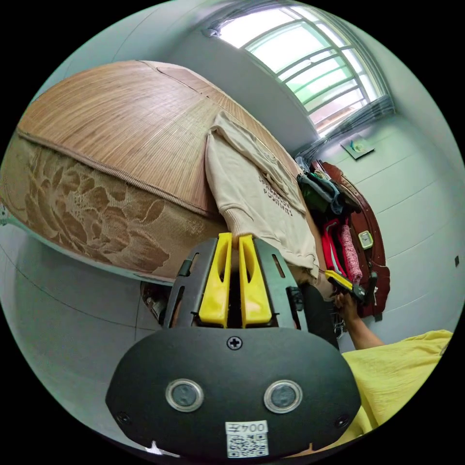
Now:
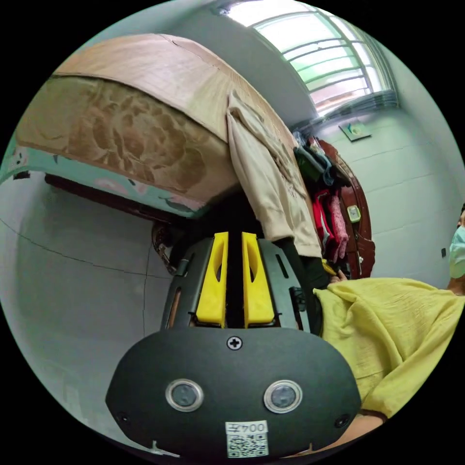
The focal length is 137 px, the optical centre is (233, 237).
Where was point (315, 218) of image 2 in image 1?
[323, 251]
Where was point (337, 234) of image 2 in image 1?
[350, 271]
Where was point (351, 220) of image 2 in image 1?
[364, 247]
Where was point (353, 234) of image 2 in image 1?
[366, 262]
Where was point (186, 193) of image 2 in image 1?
[147, 273]
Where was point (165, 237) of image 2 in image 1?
[154, 290]
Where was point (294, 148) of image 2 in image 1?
[298, 176]
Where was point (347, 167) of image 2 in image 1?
[353, 188]
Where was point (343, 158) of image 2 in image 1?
[349, 179]
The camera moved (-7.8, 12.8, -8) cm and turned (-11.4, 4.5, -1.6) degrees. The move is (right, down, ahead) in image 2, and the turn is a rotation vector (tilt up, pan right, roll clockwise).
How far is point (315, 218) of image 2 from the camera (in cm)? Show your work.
In image 1: (323, 251)
Lens distortion: too large to triangulate
Estimated depth ≈ 102.9 cm
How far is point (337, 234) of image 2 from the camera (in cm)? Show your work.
In image 1: (350, 271)
Lens distortion: too large to triangulate
Estimated depth ≈ 91.4 cm
